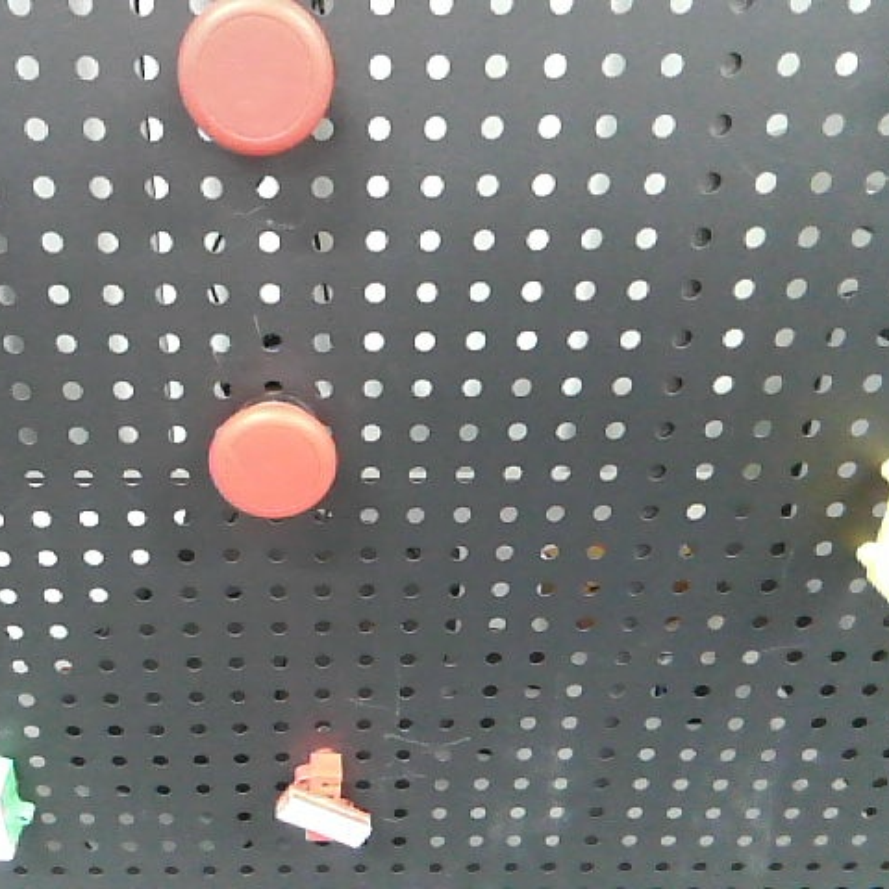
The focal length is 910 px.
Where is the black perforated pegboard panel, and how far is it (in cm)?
(597, 315), 27.9 cm
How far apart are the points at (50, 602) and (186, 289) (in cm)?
12.7
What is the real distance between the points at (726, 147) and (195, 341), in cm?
16.4
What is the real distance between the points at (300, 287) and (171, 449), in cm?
6.9
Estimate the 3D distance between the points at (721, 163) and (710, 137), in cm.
0.8
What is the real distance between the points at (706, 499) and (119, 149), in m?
0.221
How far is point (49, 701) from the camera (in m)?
0.344
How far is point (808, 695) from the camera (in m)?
0.348
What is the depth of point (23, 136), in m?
0.255
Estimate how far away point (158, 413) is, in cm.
29.2
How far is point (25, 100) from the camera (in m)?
0.251
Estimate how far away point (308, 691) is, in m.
0.344
